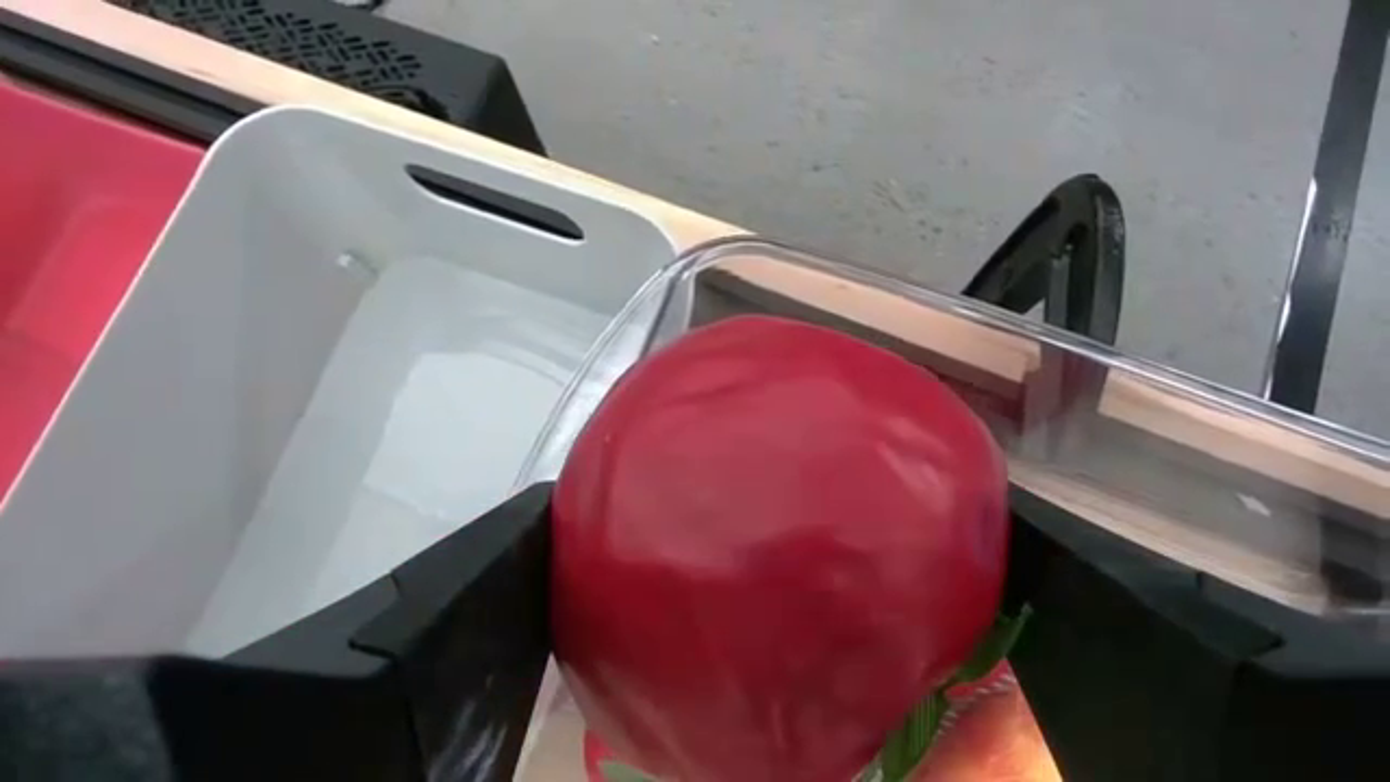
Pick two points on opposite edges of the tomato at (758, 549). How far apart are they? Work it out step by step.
True size ≈ 5.5 cm
Endpoints: (554, 549), (1004, 549)
Apparent size = 1004 − 554 = 450 px
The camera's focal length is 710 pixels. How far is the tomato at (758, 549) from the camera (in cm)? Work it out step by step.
Distance from the camera = focal length × true size ÷ apparent size = 710 × 5.5 ÷ 450 = 8.7 cm
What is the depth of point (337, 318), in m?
0.25
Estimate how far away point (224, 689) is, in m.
0.04
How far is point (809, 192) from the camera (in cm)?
114.5
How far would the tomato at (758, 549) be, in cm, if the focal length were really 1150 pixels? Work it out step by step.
Distance from the camera = focal length × true size ÷ apparent size = 1150 × 5.5 ÷ 450 = 14.1 cm
